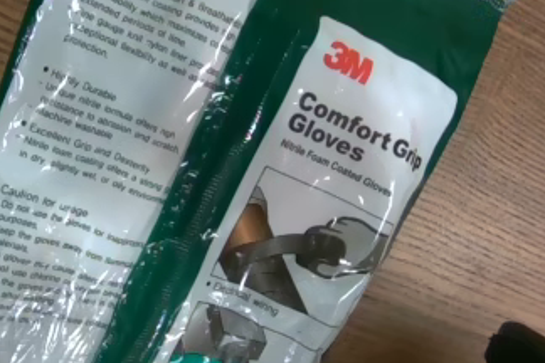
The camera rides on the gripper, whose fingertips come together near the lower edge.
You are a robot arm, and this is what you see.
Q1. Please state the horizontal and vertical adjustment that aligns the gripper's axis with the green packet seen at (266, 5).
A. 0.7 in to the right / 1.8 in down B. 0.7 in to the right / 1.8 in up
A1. B

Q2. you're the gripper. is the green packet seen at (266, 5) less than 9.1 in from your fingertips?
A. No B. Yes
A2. B

